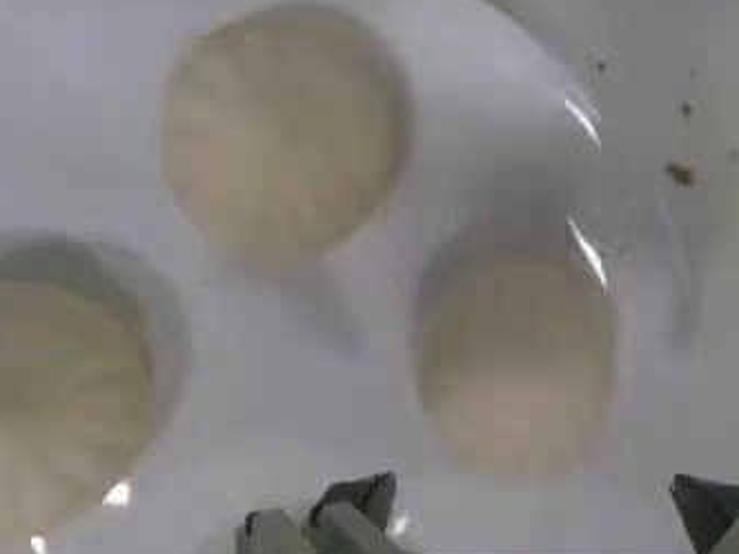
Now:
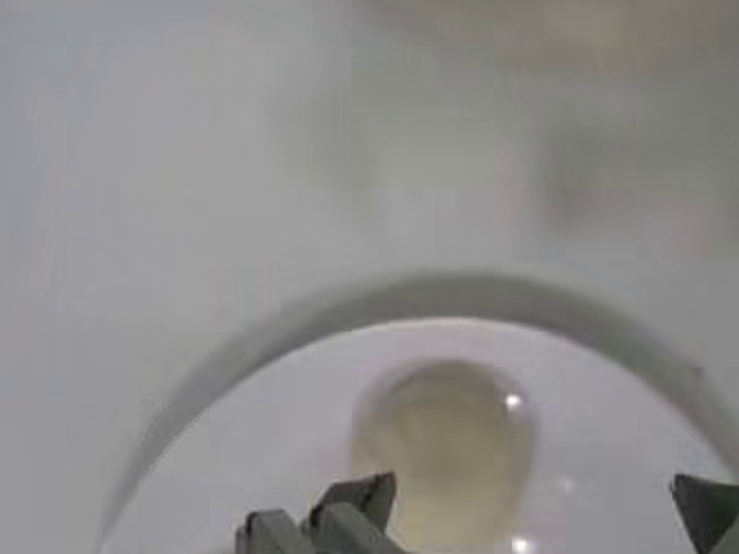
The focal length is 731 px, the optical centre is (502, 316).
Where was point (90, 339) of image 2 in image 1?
out of view
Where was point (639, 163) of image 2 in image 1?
out of view
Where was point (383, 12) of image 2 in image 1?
out of view
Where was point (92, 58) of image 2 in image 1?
out of view
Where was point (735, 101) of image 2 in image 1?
out of view
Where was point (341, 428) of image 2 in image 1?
[115, 103]
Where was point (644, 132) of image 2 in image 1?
out of view
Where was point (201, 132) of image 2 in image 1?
out of view
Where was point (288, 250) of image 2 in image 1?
out of view
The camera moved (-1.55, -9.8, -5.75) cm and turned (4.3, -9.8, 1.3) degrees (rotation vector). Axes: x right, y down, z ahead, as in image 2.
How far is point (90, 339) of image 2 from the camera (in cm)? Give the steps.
Match in image 1: out of view, so can't triangulate
Estimated depth: about 32.2 cm
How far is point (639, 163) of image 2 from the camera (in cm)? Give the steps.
Match in image 1: out of view, so can't triangulate
Estimated depth: about 34.9 cm
